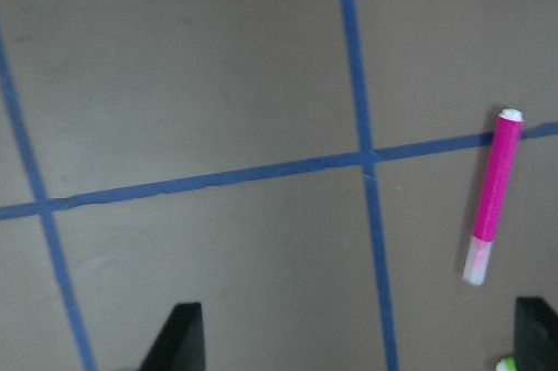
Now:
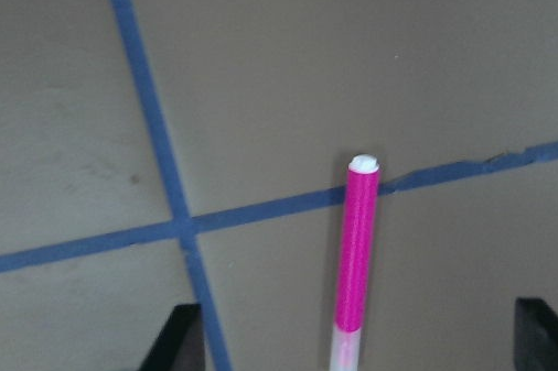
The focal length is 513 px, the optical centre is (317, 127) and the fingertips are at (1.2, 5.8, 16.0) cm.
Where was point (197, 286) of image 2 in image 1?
[371, 203]
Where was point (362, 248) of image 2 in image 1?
[503, 178]
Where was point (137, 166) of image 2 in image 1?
[339, 109]
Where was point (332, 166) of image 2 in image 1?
[484, 116]
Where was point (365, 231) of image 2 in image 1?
[507, 165]
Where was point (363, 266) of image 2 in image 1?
[502, 192]
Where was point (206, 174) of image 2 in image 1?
[390, 118]
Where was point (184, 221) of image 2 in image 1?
[367, 152]
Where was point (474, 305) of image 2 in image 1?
out of view
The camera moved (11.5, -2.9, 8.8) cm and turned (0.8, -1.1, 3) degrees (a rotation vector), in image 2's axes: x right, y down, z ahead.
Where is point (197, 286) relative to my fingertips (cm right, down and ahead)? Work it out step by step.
Same point in image 1: (371, 203)
Lens distortion: small
Corrected for the turn = (371, 203) rotated by (-0.8, 1.1, -3) degrees = (385, 207)
Shift in x = 385 − 197 = 188 px
Pixels from centre = 385 − 317 = 68 px
Depth = (focal length × move right − pixels from centre × move ahead) ÷ shift = (513 × 11.5 − 68 × 8.8) ÷ 188 = (5899.5 − 598.4) ÷ 188 = 5301.1 ÷ 188 = 28.2 cm
Right of the camera = (x − centre x) × depth ÷ focal length = (197 − 317) × 28.2 ÷ 513 = -6.6 cm
Down from the camera = (y − centre y) × depth ÷ focal length = (286 − 127) × 28.2 ÷ 513 = 8.7 cm
Offset = (right, down, depth) − fingertips = (-6.6, 8.7, 28.2) − (1.2, 5.8, 16.0) = (-7.8, 2.9, 12.2) cm
If I closed now, would that point be between the fingertips? no
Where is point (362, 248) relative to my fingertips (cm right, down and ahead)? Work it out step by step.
Same point in image 1: (503, 178)
Lens distortion: small
Corrected for the turn = (503, 178) rotated by (-0.8, 1.1, -3) degrees = (517, 175)
Shift in x = 517 − 362 = 155 px
Pixels from centre = 517 − 317 = 200 px
Depth = (focal length × move right − pixels from centre × move ahead) ÷ shift = (513 × 11.5 − 200 × 8.8) ÷ 155 = (5899.5 − 1760) ÷ 155 = 4139.5 ÷ 155 = 26.7 cm
Right of the camera = (x − centre x) × depth ÷ focal length = (362 − 317) × 26.7 ÷ 513 = 2.3 cm
Down from the camera = (y − centre y) × depth ÷ focal length = (248 − 127) × 26.7 ÷ 513 = 6.3 cm
Offset = (right, down, depth) − fingertips = (2.3, 6.3, 26.7) − (1.2, 5.8, 16.0) = (1.1, 0.5, 10.7) cm
If I closed now, would that point be between the fingertips? no
